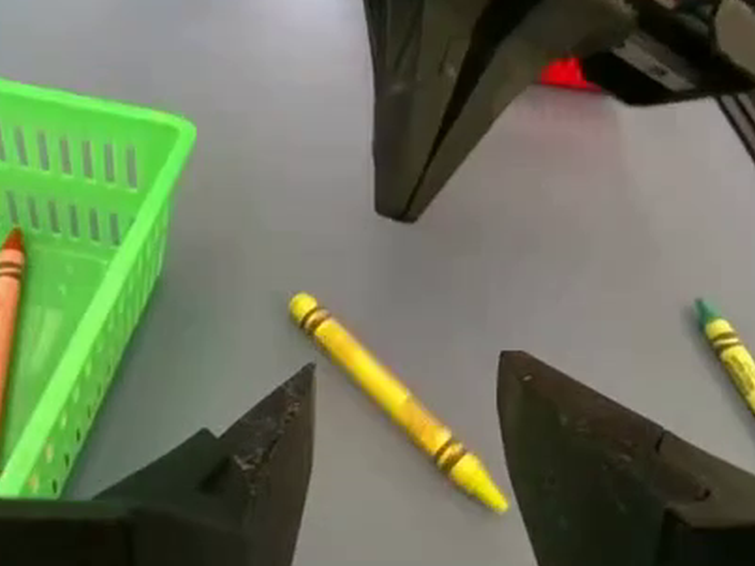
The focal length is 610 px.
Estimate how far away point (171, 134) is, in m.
0.175
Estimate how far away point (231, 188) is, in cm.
24.7
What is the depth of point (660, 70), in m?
0.198
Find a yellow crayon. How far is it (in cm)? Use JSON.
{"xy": [458, 463], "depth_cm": 17.7}
